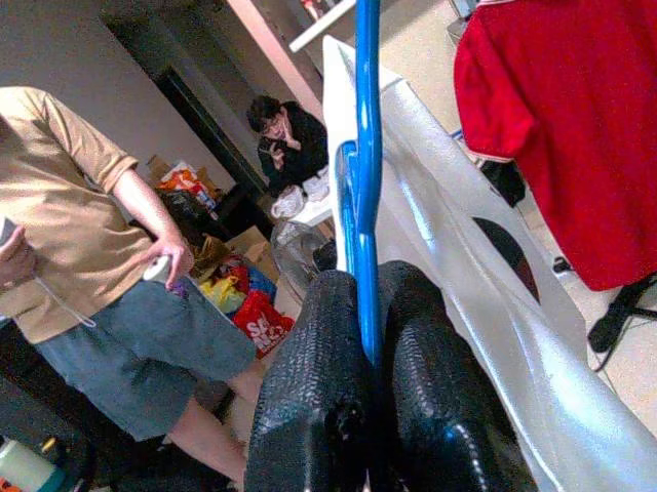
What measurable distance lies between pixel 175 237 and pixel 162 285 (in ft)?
0.393

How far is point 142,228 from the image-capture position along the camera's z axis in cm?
105.2

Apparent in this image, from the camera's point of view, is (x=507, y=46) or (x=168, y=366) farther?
(x=168, y=366)

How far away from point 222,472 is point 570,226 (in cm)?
114.9

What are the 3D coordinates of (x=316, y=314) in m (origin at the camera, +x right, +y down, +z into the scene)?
(-0.002, 0.013, 0.072)

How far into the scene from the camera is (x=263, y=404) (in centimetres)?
6.2

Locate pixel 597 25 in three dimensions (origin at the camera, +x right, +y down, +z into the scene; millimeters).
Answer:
(457, -366, 697)

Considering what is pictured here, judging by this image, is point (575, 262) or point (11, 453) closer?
point (575, 262)

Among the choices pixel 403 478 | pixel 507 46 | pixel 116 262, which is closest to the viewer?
pixel 403 478

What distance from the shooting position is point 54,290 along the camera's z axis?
0.892m

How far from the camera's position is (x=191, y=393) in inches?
43.83

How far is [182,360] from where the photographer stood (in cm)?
102.9

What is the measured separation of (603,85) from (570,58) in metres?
0.078

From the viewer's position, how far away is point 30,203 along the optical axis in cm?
87.4

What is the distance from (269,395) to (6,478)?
154.4cm

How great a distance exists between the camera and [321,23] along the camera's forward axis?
1.485m

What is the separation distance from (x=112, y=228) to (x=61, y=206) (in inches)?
4.40

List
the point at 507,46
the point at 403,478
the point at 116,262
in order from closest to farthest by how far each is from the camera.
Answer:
the point at 403,478
the point at 507,46
the point at 116,262

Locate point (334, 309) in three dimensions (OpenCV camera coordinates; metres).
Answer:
(0.001, 0.012, 0.072)

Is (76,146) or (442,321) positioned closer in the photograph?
(442,321)

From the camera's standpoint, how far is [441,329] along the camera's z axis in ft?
0.226

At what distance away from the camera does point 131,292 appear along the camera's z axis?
3.139ft

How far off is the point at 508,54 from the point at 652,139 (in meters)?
0.310
